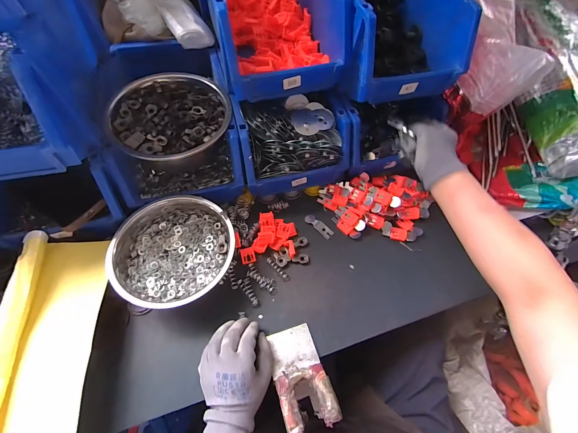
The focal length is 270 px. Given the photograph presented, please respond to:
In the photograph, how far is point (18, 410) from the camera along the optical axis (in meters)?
0.337

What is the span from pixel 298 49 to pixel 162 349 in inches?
23.02

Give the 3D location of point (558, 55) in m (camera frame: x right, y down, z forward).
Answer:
(0.616, -0.368, 0.607)

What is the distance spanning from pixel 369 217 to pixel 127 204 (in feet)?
1.453

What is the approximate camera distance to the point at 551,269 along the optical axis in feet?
1.082

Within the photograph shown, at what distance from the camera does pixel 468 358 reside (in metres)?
0.663

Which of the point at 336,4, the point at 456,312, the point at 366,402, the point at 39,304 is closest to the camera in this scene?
the point at 39,304

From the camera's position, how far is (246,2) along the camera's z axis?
0.557 m

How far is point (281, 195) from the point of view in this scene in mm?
574

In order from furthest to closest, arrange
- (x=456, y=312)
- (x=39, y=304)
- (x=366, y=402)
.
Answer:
(x=456, y=312) > (x=366, y=402) > (x=39, y=304)

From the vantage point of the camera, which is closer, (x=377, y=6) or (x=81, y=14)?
(x=81, y=14)

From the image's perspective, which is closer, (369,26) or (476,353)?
(369,26)

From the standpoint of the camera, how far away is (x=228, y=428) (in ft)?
1.161

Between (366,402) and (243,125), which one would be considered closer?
(243,125)

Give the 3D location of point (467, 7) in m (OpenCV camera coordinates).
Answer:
(0.300, -0.352, 0.446)

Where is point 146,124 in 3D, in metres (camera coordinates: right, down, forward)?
(-0.241, -0.156, 0.448)

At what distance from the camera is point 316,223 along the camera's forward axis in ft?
1.751

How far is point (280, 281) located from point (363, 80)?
0.365m

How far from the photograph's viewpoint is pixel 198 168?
544 millimetres

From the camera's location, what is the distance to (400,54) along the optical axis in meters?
0.553

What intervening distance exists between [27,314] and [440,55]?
804mm

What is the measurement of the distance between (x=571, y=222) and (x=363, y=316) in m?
0.339

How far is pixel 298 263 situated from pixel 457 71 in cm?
44.3
